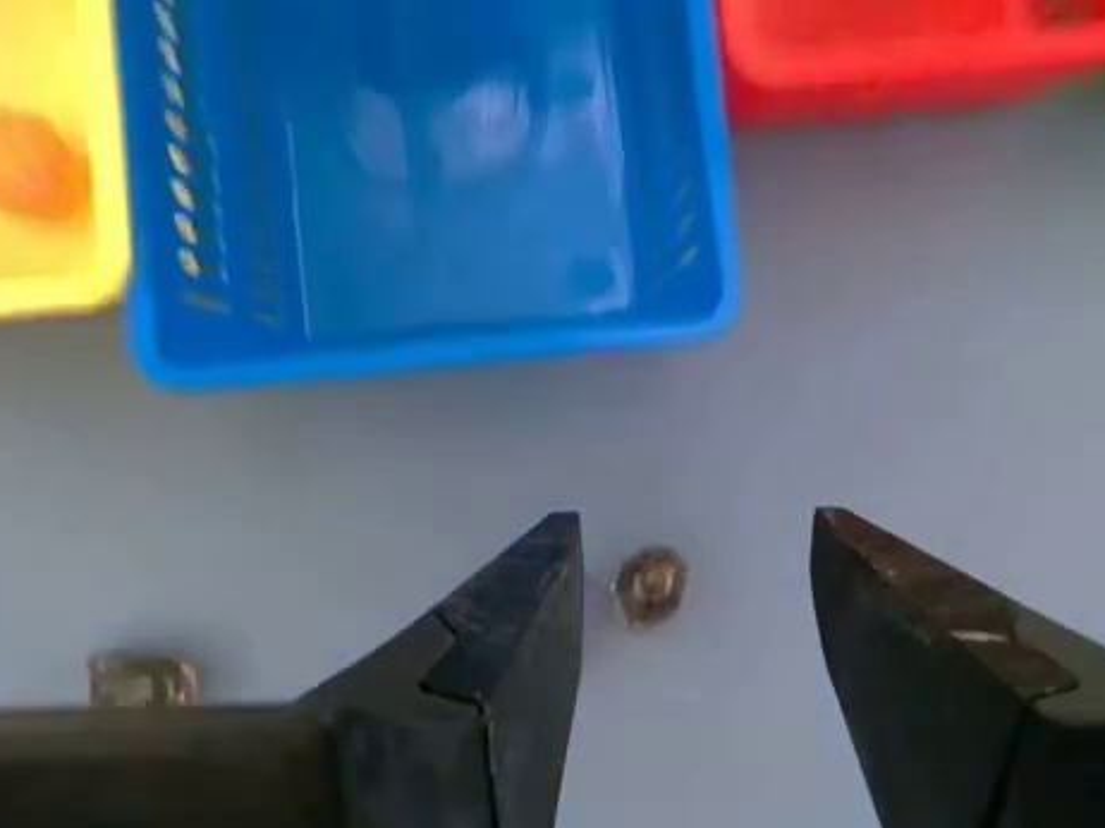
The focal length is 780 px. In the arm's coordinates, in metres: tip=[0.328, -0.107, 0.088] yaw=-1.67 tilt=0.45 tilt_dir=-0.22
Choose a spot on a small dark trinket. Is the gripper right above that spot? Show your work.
Small dark trinket: pixel (649, 585)
Going straight down, the gripper lands at: (637, 530)
Offset right in the image ≈ 0.002 m
Offset up in the image ≈ -0.013 m
Image right, in the arm's axes = (cos(yaw), sin(yaw)) = (cos(-1.67), sin(-1.67)) = (-0.099, -0.995)
Image up, in the arm's axes = (-sin(yaw), cos(yaw)) = (0.995, -0.099)
Move = offset right * image right + offset up * image up = 0.002 * (-0.099, -0.995) + (-0.013) * (0.995, -0.099) = (-0.013, -0.001) m
New position = tip + move = (0.328, -0.107) + (-0.013, -0.001) = (0.315, -0.108) m
Distance to move = sqrt((-0.013)^2 + (-0.001)^2) = 0.013 m
Lined up (within 0.02 m)? 0.013 < 0.02, so yes
